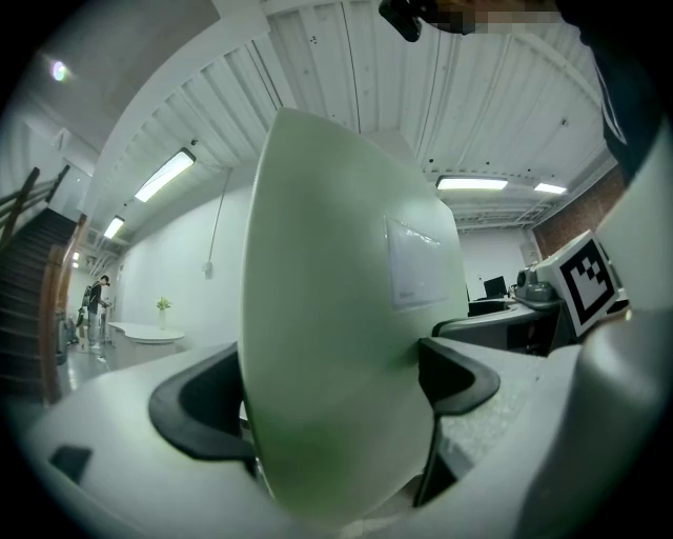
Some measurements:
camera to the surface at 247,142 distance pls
1368mm
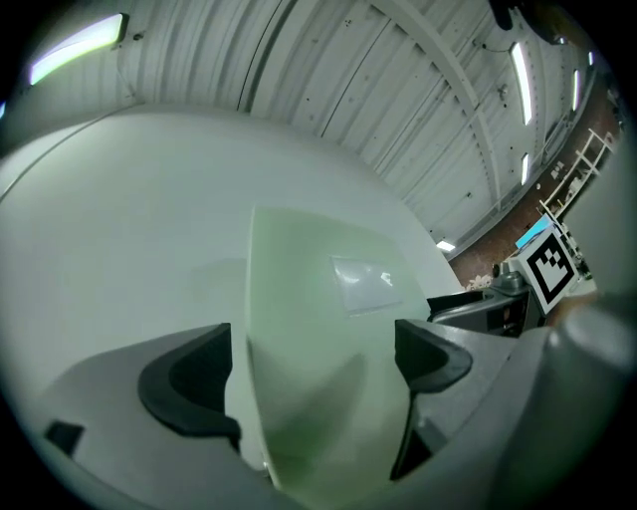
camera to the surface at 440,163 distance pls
1624mm
